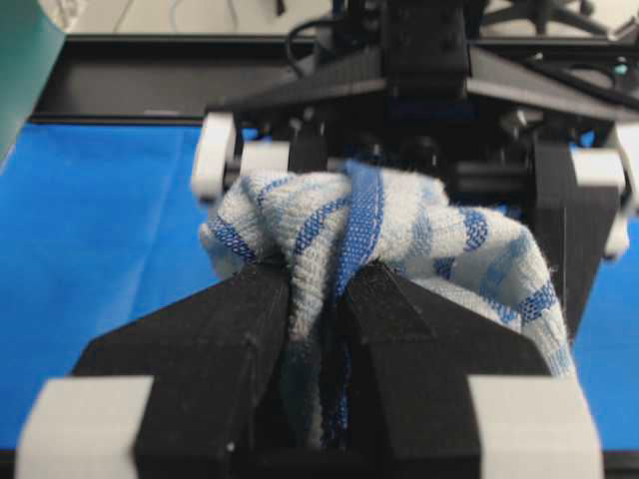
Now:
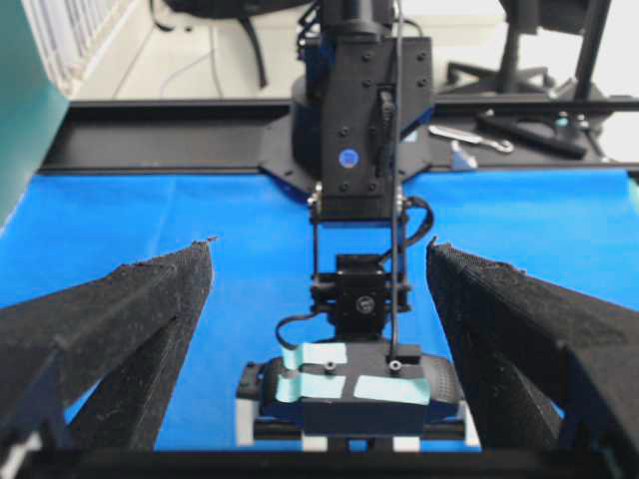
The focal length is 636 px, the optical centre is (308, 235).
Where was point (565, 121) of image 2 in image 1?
[624, 68]
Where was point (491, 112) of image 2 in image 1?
[540, 56]
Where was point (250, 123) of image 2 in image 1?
[267, 63]
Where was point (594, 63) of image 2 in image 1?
out of view
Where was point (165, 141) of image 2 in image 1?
[172, 84]
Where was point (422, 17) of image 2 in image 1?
out of view
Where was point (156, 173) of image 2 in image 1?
[162, 122]
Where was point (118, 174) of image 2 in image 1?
[120, 123]
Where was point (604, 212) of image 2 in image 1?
out of view
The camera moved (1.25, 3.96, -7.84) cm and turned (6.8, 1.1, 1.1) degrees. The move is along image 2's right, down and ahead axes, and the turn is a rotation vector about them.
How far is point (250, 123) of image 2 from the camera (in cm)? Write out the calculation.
Match in image 1: (267, 63)
Lens distortion: small
With the camera's turn undone = (267, 63) rotated by (-6.8, -1.1, -1.1) degrees = (253, 143)
Disparity in y = 143 − 123 = 20 px
Pixels from centre = 143 − 235 = -92 px
Depth = (focal length × move down − pixels from centre × move ahead) / disparity = (636 × 3.96 − (-92) × (-7.84)) / 20 = (2518.56 − 721.28) / 20 = 1797.28 / 20 = 89.9 cm
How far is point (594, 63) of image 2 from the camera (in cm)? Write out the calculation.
Match in image 1: out of view, so can't triangulate
Estimated depth ≈ 84.0 cm
